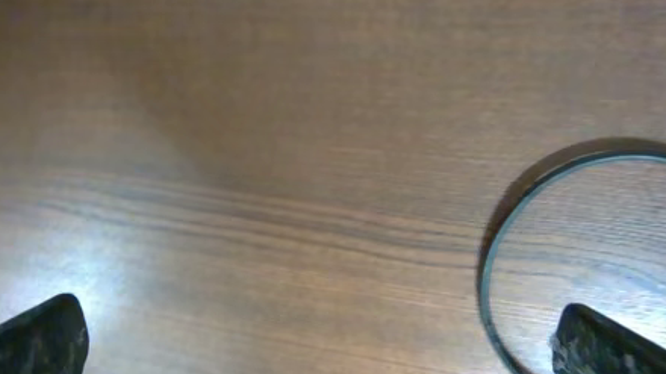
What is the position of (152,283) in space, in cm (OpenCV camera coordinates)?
(-13.6, 7.2, 37.2)

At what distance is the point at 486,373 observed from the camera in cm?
32.0

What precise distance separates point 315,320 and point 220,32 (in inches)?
8.02

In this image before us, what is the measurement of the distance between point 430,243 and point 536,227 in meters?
0.06

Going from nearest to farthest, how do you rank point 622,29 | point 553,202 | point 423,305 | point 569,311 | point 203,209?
point 569,311 < point 622,29 < point 553,202 < point 423,305 < point 203,209

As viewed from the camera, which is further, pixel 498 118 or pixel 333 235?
pixel 333 235

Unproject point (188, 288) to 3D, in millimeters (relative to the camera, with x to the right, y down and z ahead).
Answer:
(-106, 74, 364)

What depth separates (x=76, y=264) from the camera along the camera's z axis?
1.266 feet

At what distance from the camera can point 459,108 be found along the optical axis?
0.947ft

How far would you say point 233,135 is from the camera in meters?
0.33

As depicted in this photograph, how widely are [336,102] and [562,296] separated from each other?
7.01 inches

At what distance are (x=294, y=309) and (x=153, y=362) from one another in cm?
13.1

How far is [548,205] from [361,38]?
0.485ft

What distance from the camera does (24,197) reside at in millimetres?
386

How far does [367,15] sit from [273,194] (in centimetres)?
13.0

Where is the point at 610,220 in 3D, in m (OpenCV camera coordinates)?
(0.157, 0.019, 0.281)

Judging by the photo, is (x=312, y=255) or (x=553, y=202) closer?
(x=553, y=202)

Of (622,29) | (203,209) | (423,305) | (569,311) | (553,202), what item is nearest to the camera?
(569,311)

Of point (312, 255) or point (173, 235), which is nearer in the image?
point (312, 255)

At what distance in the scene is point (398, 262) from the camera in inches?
12.53

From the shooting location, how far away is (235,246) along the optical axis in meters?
0.35

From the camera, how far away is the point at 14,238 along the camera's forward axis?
15.65 inches

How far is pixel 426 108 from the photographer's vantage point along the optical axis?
29.3 cm
